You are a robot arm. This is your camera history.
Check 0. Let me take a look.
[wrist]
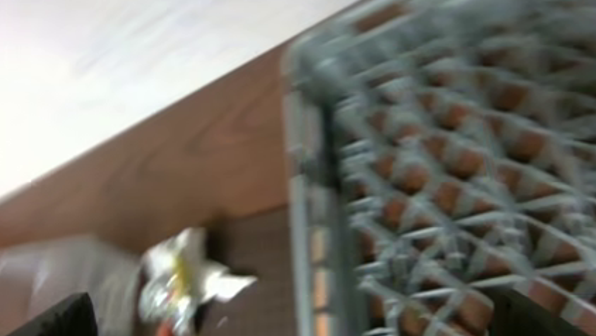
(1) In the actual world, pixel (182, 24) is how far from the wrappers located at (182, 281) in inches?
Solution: 13.3 inches
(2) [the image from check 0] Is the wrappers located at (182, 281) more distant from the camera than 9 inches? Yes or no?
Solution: yes
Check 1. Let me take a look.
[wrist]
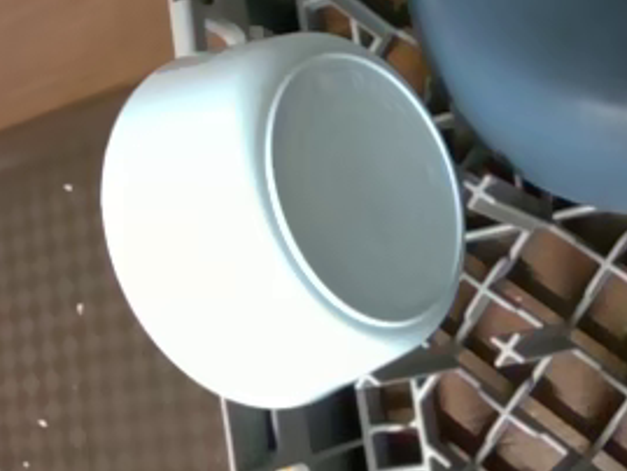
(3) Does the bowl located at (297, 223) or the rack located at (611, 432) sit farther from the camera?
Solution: the rack
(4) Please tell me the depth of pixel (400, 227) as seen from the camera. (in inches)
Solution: 8.7 inches
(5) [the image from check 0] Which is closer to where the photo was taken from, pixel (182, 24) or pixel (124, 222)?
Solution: pixel (182, 24)
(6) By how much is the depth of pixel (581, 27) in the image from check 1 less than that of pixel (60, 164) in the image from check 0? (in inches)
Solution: 26.7 inches
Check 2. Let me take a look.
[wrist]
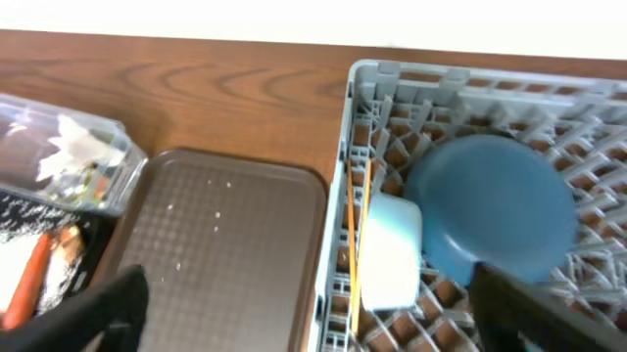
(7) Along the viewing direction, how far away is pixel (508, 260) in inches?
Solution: 13.3 inches
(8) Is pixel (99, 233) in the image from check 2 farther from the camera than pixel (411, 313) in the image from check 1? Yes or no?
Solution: yes
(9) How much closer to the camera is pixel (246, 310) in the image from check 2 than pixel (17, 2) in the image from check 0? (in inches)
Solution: 5.2 inches
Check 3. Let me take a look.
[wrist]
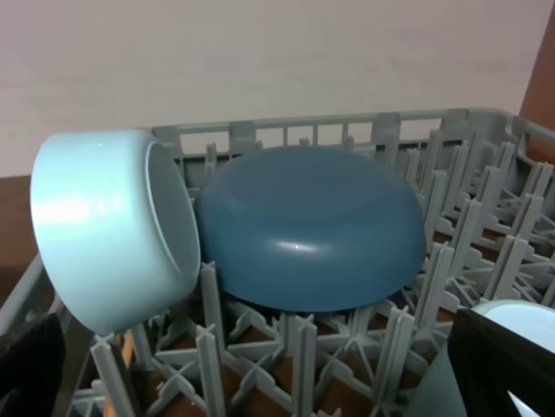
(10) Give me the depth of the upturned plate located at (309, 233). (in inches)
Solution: 9.8 inches
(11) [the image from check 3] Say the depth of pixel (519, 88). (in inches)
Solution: 25.5 inches
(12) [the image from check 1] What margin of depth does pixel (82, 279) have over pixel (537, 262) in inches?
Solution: 5.7 inches
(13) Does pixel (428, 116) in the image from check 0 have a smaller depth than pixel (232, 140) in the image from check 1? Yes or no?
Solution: no
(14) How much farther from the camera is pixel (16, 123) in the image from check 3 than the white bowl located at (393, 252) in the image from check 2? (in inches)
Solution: 10.1 inches
